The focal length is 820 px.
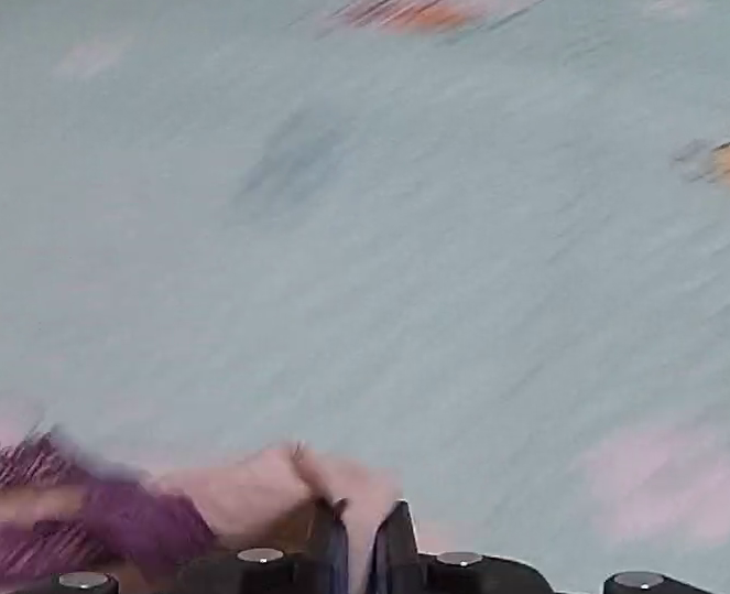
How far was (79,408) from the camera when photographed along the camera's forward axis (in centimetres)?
27.2

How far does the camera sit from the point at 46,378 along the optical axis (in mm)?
285

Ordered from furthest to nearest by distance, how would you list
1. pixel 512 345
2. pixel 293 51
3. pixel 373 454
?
pixel 293 51 → pixel 512 345 → pixel 373 454

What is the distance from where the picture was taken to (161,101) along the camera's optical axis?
504 mm

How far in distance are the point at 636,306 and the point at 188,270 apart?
0.186m

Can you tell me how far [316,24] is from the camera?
63.0 cm

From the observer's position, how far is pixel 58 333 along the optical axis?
12.15 inches

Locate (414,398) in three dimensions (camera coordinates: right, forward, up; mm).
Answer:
(17, 277, -34)

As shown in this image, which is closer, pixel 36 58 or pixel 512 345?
pixel 512 345

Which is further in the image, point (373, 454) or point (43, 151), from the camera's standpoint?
point (43, 151)

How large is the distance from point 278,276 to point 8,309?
0.378 feet

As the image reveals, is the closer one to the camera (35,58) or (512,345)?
(512,345)

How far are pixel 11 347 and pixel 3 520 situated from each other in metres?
0.107

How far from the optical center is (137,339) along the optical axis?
1.000 ft

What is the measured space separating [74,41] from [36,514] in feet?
1.684

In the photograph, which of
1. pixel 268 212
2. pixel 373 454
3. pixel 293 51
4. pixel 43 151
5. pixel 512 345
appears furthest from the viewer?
pixel 293 51

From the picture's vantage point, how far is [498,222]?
1.229 ft

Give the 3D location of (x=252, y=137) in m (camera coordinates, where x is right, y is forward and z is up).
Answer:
(-0.063, 0.454, 0.090)

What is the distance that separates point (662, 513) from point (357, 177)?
235mm

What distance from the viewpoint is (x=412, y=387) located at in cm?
28.1

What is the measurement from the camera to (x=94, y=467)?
24.5 centimetres

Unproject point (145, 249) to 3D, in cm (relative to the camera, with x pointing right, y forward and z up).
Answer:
(-9.7, 35.8, 2.1)

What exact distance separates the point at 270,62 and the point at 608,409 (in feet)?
1.248
